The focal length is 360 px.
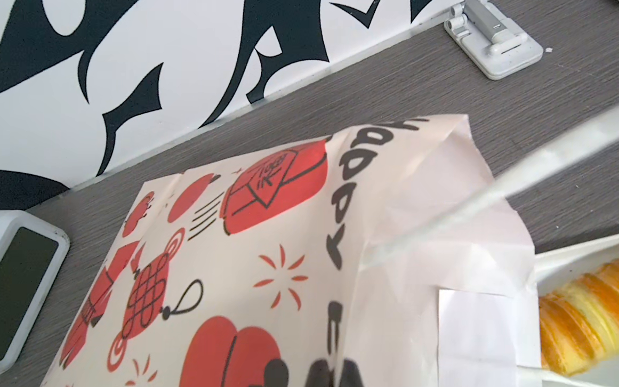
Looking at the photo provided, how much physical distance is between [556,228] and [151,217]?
1.050ft

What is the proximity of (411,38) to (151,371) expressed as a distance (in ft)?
1.42

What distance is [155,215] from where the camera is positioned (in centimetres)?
22.4

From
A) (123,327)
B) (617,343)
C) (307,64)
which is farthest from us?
(307,64)

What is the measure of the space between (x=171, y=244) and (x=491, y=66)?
1.188 feet

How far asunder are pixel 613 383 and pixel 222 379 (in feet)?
0.92

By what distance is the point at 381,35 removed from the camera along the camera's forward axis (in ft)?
1.55

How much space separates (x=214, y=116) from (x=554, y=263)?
0.41 m

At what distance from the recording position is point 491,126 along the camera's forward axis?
1.176 feet

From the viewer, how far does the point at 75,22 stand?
13.89 inches

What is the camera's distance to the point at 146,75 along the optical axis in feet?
1.36

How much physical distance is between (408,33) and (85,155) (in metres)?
0.45

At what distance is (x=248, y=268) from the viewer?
13.9 centimetres

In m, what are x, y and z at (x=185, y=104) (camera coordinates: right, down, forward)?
(-0.155, -0.106, 0.456)

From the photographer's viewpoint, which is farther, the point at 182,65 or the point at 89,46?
the point at 182,65

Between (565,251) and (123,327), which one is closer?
(123,327)

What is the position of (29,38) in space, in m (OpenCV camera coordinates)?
(-0.265, -0.139, 0.350)

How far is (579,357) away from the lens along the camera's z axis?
235mm

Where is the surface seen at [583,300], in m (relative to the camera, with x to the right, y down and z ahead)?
(0.194, 0.071, 0.245)

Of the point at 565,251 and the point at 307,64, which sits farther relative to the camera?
the point at 307,64

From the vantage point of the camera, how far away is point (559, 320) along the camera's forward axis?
0.798ft

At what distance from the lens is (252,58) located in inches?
17.30

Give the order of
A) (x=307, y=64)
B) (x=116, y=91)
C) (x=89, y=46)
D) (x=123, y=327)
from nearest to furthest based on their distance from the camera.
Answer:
(x=123, y=327) < (x=89, y=46) < (x=116, y=91) < (x=307, y=64)
